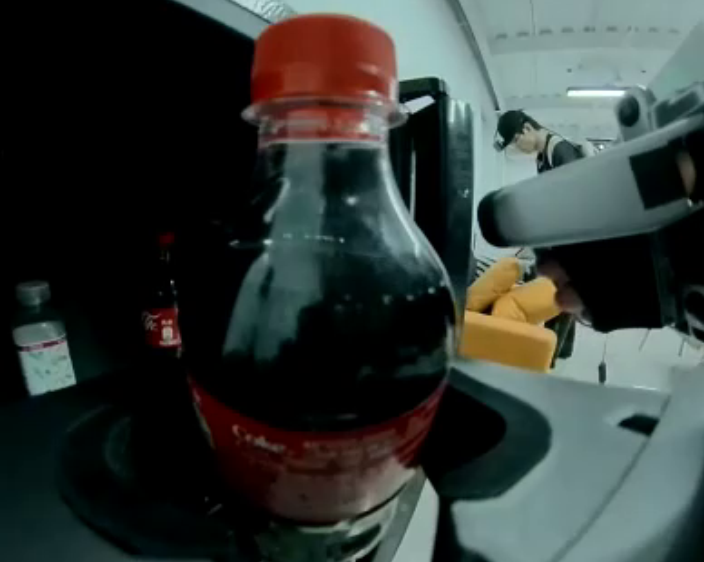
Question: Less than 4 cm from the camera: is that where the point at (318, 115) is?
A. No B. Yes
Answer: A

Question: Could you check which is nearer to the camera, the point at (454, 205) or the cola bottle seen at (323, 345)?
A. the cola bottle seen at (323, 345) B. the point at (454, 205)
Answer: A

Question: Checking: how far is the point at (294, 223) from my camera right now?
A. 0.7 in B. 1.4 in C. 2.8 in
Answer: C

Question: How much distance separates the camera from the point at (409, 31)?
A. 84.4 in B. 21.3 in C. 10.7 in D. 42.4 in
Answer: D

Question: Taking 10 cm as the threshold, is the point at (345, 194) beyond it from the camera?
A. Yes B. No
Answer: B

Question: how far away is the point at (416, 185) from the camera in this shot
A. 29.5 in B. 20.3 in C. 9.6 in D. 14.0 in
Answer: C

